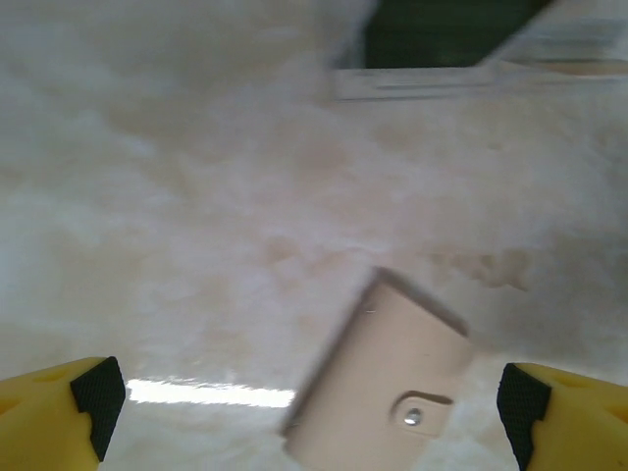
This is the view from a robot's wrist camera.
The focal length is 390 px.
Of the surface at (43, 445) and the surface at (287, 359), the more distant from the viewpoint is the surface at (287, 359).
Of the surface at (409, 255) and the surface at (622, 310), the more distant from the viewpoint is the surface at (622, 310).
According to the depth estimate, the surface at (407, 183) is 215 millimetres from the camera.
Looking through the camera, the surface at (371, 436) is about 219 millimetres away.
